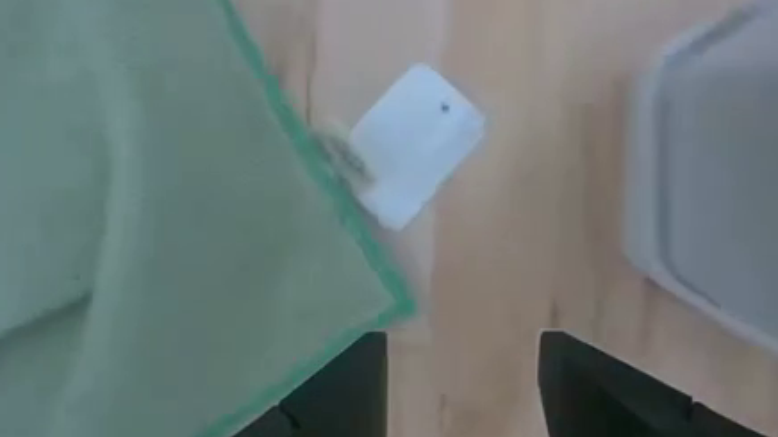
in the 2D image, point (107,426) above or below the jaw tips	below
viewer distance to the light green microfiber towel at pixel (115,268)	18.2 cm
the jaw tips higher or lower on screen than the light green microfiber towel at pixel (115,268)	lower
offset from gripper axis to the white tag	left 0.7 cm, then up 2.6 cm
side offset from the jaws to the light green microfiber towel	left 10.4 cm
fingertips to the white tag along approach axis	10.2 cm
